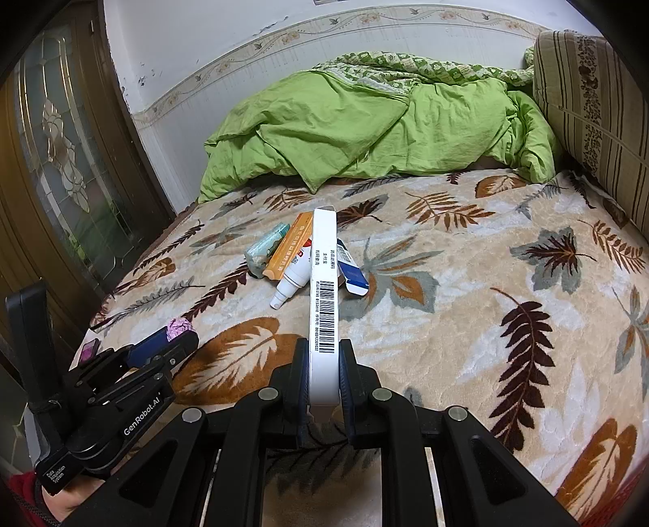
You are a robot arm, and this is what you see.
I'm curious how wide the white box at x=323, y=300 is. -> 1.4 cm.
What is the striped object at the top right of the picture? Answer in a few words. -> A striped cushion or pillow
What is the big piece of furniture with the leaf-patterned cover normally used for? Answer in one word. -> Sleeping
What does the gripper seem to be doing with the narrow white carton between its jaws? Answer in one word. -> Grasping
